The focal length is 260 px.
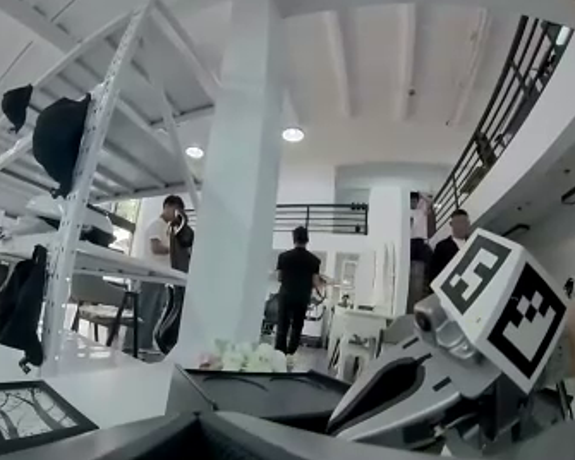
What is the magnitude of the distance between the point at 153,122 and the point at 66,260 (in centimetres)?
117.6

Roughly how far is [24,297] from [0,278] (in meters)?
2.25

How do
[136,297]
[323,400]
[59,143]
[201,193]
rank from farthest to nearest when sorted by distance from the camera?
[136,297], [201,193], [59,143], [323,400]

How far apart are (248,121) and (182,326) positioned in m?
0.78

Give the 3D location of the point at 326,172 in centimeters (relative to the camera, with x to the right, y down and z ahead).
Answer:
(106.7, -152.9, 730.1)

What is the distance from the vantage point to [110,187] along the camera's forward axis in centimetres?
116.4

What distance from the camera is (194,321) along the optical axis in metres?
0.75

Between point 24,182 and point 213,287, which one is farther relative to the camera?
point 24,182

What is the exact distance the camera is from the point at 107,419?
0.20 meters

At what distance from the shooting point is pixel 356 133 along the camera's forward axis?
7.08 m

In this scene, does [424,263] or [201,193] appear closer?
[201,193]

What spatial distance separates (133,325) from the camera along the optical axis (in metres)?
1.38

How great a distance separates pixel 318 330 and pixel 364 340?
337.0 cm

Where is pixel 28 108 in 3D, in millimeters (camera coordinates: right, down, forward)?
(-1342, -797, 961)

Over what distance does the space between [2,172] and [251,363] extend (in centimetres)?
153.3

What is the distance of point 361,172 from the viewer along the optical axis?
7.18 m

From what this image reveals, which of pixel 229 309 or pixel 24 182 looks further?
pixel 24 182

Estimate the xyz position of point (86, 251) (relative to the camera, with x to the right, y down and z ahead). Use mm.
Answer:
(-468, 33, 491)

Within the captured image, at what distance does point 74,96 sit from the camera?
101.2cm

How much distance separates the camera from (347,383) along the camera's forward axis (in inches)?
13.71

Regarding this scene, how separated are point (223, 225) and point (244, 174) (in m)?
0.19

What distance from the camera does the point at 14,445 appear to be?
0.08 metres

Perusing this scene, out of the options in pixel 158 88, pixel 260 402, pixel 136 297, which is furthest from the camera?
pixel 136 297
